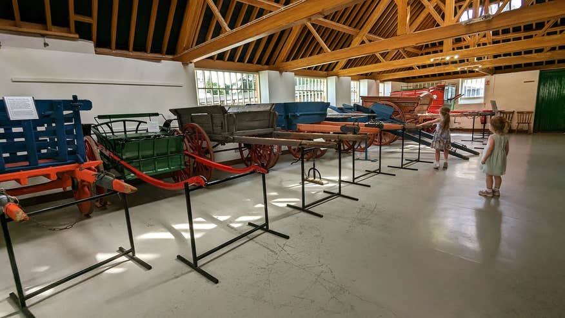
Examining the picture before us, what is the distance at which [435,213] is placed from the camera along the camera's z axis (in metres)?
3.36

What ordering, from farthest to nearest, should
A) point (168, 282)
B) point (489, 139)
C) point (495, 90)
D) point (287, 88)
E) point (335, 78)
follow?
point (495, 90)
point (335, 78)
point (287, 88)
point (489, 139)
point (168, 282)

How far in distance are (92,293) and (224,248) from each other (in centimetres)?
111

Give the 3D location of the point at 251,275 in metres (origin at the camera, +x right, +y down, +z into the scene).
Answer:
(-0.26, 0.98, 2.25)

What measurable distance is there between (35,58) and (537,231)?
7403 millimetres

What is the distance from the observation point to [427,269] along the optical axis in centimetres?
221

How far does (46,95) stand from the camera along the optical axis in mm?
4551

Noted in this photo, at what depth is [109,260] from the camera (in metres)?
2.44

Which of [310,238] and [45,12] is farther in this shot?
[45,12]

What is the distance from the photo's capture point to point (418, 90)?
1230 centimetres

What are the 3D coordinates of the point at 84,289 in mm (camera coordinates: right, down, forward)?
(-1611, 1065, 2168)

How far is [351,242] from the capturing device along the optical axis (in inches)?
106

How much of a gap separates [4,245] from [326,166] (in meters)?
5.39

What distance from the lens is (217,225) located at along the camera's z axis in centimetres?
328

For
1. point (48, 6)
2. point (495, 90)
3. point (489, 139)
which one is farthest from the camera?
point (495, 90)

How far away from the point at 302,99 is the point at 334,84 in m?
1.63

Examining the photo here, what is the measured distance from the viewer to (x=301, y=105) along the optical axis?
21.2 ft

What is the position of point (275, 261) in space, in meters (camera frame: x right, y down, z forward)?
(-0.07, 0.94, 2.44)

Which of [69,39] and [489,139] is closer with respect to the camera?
[489,139]

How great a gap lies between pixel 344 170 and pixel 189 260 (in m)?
4.04

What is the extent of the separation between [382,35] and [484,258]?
11.8m

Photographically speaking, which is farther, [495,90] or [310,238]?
[495,90]

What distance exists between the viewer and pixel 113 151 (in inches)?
150
